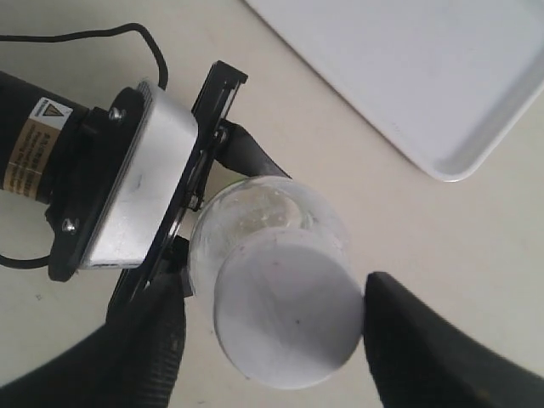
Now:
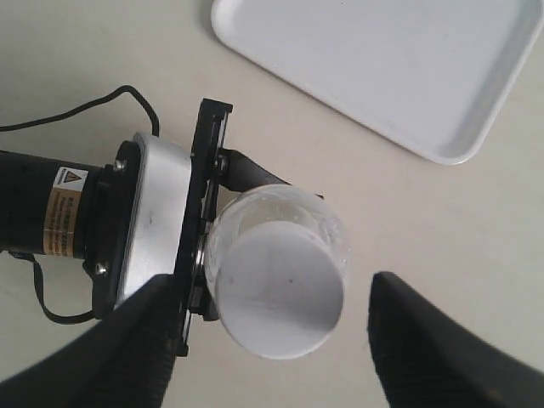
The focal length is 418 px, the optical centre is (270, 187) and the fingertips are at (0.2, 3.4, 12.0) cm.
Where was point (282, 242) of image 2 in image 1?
[296, 259]
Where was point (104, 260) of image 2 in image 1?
[74, 216]
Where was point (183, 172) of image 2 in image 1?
[186, 140]
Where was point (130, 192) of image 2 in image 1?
[122, 147]
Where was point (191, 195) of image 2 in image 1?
[187, 166]
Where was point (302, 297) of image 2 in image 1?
[313, 325]
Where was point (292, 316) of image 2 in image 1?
[300, 346]
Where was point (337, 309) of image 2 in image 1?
[353, 344]
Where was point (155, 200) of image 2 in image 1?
[148, 163]
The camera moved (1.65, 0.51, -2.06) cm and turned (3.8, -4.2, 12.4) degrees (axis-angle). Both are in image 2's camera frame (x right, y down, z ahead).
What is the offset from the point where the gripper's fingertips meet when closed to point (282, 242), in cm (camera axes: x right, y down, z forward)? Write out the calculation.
In image 1: (296, 259)
Lens distortion: small
Corrected for the turn = (296, 259) rotated by (-3.8, 4.2, -12.4) degrees = (346, 278)
Shift in x = 346 - 282 = 64 px
Pixels from centre = 346 - 270 = 76 px
Depth = (focal length × move right - pixels from centre × move ahead) / shift = (418 × 1.65 - 76 × (-2.06)) / 64 = (689.7 - (-156.56)) / 64 = 846.26 / 64 = 13.2 cm
Right of the camera = (x - centre x) × depth / focal length = (282 - 270) × 13.2 / 418 = 0.4 cm
Down from the camera = (y - centre y) × depth / focal length = (242 - 187) × 13.2 / 418 = 1.7 cm
Offset = (right, down, depth) - fingertips = (0.4, 1.7, 13.2) - (0.2, 3.4, 12.0) = (0.2, -1.7, 1.2) cm
Is that point where the fingertips would close? no
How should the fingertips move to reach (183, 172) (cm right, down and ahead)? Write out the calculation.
In image 1: (186, 140)
Lens distortion: small
Corrected for the turn = (186, 140) rotated by (-3.8, 4.2, -12.4) degrees = (213, 184)
Shift in x = 213 - 183 = 30 px
Pixels from centre = 213 - 270 = -57 px
Depth = (focal length × move right - pixels from centre × move ahead) / shift = (418 × 1.65 - (-57) × (-2.06)) / 30 = (689.7 - 117.42) / 30 = 572.28 / 30 = 19.1 cm
Right of the camera = (x - centre x) × depth / focal length = (183 - 270) × 19.1 / 418 = -4.0 cm
Down from the camera = (y - centre y) × depth / focal length = (172 - 187) × 19.1 / 418 = -0.7 cm
Offset = (right, down, depth) - fingertips = (-4.0, -0.7, 19.1) - (0.2, 3.4, 12.0) = (-4.2, -4.1, 7.1) cm
Is that point where the fingertips would close? no
